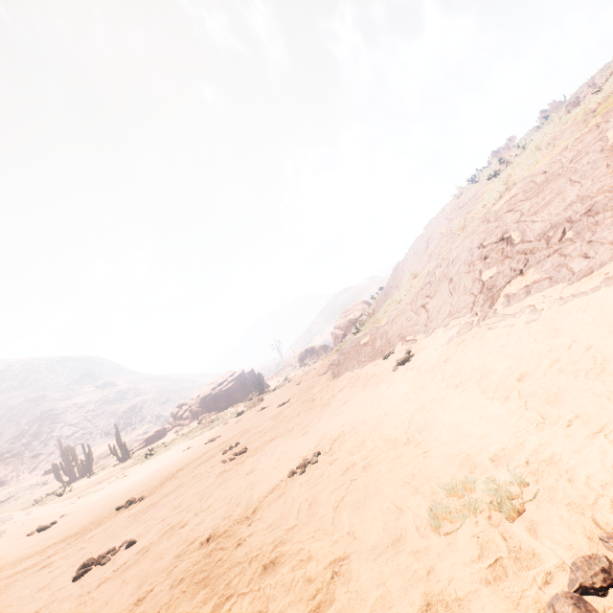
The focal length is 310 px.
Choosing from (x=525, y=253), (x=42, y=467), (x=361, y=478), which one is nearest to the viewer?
(x=361, y=478)

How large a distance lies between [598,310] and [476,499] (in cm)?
297

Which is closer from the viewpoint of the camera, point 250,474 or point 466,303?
point 250,474

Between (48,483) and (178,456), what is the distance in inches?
2014

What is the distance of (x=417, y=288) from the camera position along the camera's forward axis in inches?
420

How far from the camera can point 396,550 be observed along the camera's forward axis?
196 cm

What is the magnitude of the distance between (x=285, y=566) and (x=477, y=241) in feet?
25.8

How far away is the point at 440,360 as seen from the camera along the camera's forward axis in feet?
18.4

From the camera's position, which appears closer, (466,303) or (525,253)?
(525,253)

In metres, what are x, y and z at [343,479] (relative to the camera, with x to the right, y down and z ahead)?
(0.40, 1.89, 3.35)

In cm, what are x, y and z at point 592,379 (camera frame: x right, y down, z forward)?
(251, 64, 269)

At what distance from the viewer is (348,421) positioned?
5594 mm

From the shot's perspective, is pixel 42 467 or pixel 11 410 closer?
pixel 42 467

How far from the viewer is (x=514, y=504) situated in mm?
1879

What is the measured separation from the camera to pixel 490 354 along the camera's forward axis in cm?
448

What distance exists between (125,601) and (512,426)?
4.00m

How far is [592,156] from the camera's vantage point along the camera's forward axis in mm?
5816

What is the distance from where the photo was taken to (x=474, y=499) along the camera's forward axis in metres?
2.00

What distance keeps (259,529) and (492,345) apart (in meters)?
4.02

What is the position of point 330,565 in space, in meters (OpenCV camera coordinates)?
(0.17, 1.77, 2.09)

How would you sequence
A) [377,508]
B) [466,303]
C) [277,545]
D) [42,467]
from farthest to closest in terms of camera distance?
[42,467], [466,303], [277,545], [377,508]

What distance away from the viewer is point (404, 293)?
1191 centimetres

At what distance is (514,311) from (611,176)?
9.15ft
